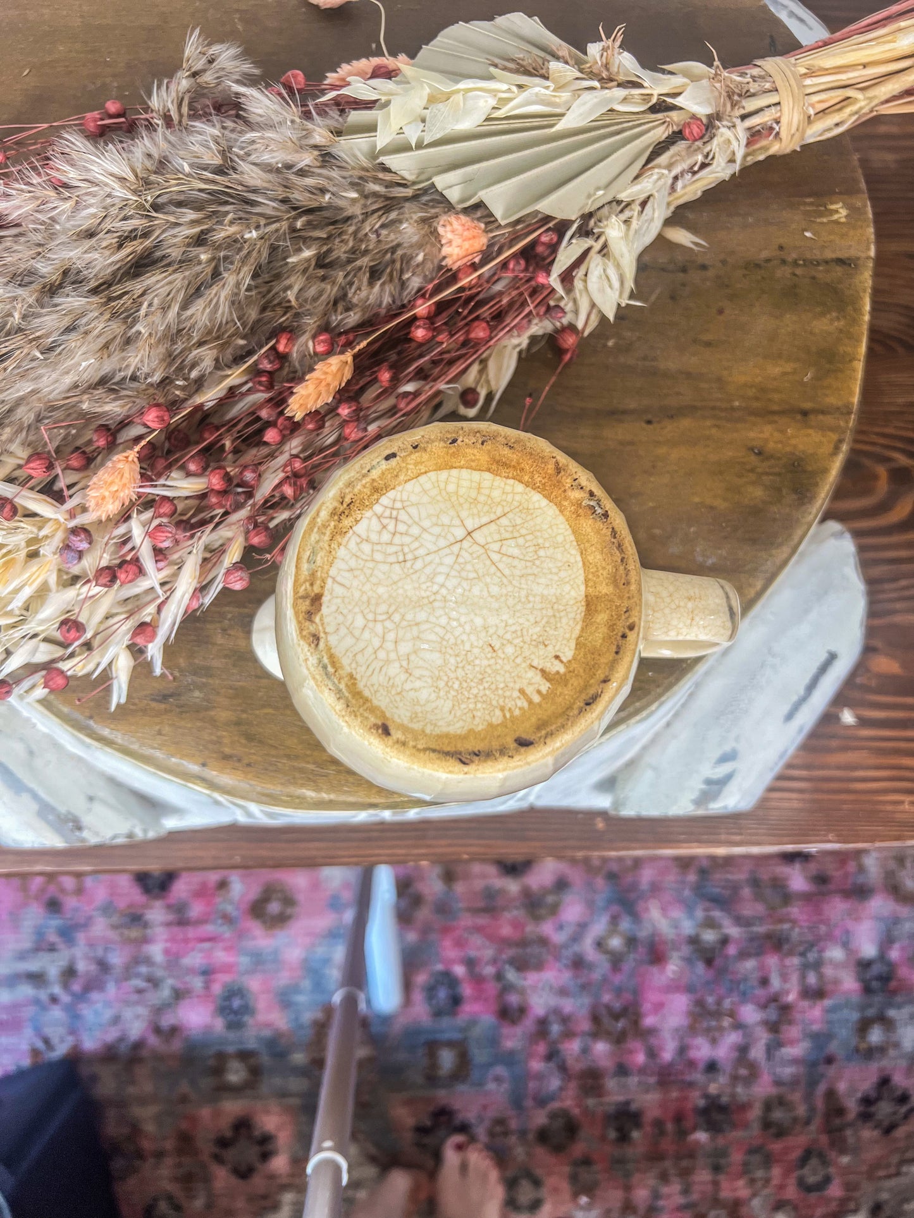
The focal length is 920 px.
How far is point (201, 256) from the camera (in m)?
0.28
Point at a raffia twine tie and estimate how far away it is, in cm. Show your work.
Position in the image: (789, 102)
Opposite edges: (781, 59), (796, 150)
Size in pixels = sqrt((796 - 781)^2 + (150 - 59)^2) = 92 px
Actual size ≈ 3.1 cm
Distance from the camera = focal length * actual size / size in pixels = 920 * 3.1 / 92 = 31.0 cm
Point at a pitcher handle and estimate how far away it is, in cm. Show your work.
Position in the image: (686, 614)
Opposite edges: (644, 617), (739, 613)
Size in pixels = sqrt((739 - 644)^2 + (617 - 613)^2) = 95 px
Actual size ≈ 3.2 cm
Distance from the camera = focal length * actual size / size in pixels = 920 * 3.2 / 95 = 31.0 cm
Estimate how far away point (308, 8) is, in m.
0.38
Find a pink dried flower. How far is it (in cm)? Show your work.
Position in the image: (365, 68)
Opposite edges: (324, 78), (410, 59)
Size in pixels = sqrt((410 - 324)^2 + (78 - 59)^2) = 88 px
Actual size ≈ 3.0 cm
Distance from the camera = focal length * actual size / size in pixels = 920 * 3.0 / 88 = 31.4 cm
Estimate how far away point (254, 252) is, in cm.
28.4
